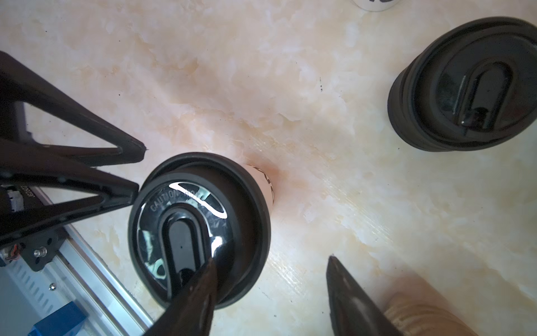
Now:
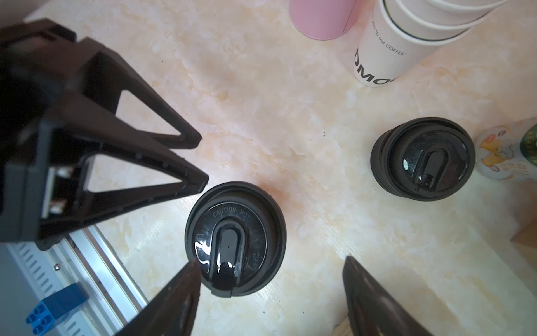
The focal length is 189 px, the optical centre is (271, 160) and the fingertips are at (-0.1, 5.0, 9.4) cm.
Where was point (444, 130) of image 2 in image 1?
[499, 31]
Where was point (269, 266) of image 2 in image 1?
[248, 267]
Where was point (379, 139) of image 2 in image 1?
[397, 79]
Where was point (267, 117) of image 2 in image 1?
[247, 81]
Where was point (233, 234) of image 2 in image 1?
[183, 227]
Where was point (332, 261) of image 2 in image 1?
[352, 247]
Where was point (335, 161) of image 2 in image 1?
[340, 120]
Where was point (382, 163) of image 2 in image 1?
[405, 108]
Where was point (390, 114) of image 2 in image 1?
[408, 43]
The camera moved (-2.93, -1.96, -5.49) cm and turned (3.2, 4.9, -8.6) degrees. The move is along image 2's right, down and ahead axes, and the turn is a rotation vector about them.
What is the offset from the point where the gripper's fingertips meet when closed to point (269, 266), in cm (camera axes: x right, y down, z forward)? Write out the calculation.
Same point in image 1: (248, 267)
Lens distortion: small
With the camera's turn undone = (248, 267) rotated by (-3.2, -4.9, 8.6) degrees = (213, 277)
Shift in x = 213 - 269 = -56 px
Pixels from centre = 213 - 271 = -58 px
Depth = (focal length * move right - pixels from centre * move ahead) / shift = (189 * (-2.93) - (-58) * (-5.49)) / (-56) = (-553.77 - 318.42) / (-56) = -872.19 / (-56) = 15.6 cm
Right of the camera ~ -0.2 cm
Down from the camera ~ 8.3 cm
From the fingertips = (right, down, depth) - fingertips = (-0.2, 8.3, 15.6) - (-0.1, 5.0, 9.4) = (-0.1, 3.3, 6.2) cm
Would closing now pinch that exact spot? no
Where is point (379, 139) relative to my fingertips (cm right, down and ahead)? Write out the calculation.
Same point in image 1: (397, 79)
Lens distortion: small, but non-square pixels can throw off triangulation
Estimated depth ~ 25.2 cm
Right of the camera ~ 14.5 cm
Down from the camera ~ -2.6 cm
From the fingertips = (right, down, depth) - fingertips = (14.5, -2.6, 25.2) - (-0.1, 5.0, 9.4) = (14.6, -7.6, 15.8) cm
Would closing now pinch that exact spot? no
